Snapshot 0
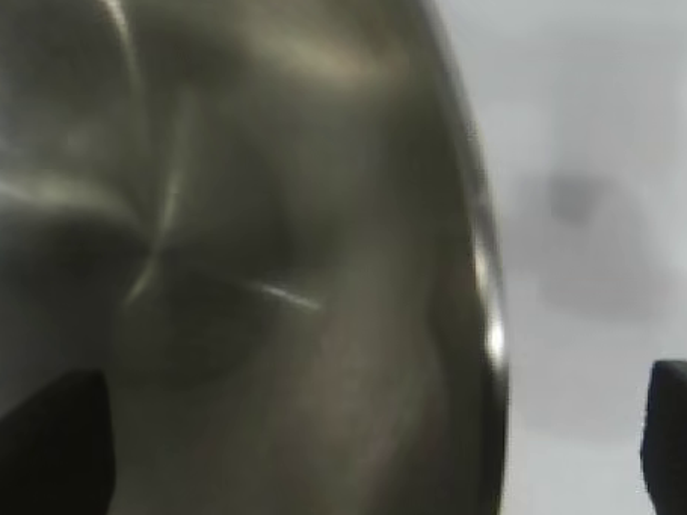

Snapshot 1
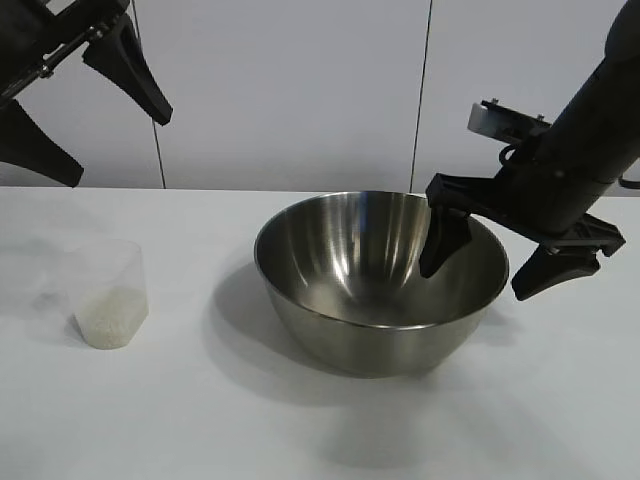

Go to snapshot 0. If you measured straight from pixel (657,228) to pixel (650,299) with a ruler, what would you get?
about 0.7 in
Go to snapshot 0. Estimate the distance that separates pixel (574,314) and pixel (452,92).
about 2.6 in
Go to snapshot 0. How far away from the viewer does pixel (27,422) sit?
about 4.0 in
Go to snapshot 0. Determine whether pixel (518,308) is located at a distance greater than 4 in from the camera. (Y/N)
Y
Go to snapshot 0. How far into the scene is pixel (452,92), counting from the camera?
about 8.0 in
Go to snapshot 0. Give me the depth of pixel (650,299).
about 7.5 in
